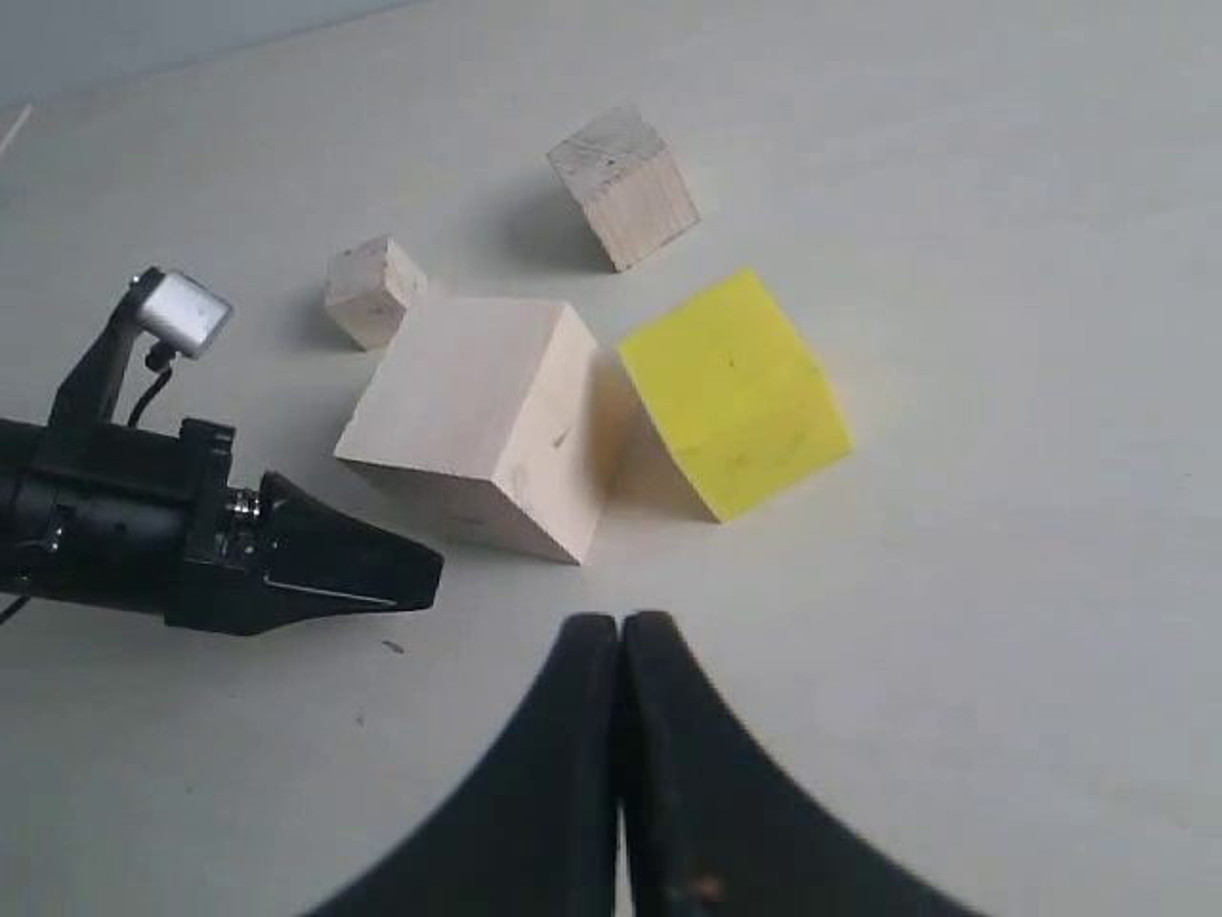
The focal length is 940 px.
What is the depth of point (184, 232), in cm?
67.9
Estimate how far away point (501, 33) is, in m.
0.645
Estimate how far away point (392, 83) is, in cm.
67.1
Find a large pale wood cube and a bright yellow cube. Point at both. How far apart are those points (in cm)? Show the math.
Large pale wood cube: at (493, 411), depth ≈ 35.2 cm
Bright yellow cube: at (732, 386), depth ≈ 33.9 cm
Gap in the image plane ≈ 8.8 cm
Depth gap = 35.2 - 33.9 = 1.3 cm
Total distance = sqrt(gap in the image plane^2 + depth gap^2) = sqrt(8.8^2 + 1.3^2) = 8.9 cm
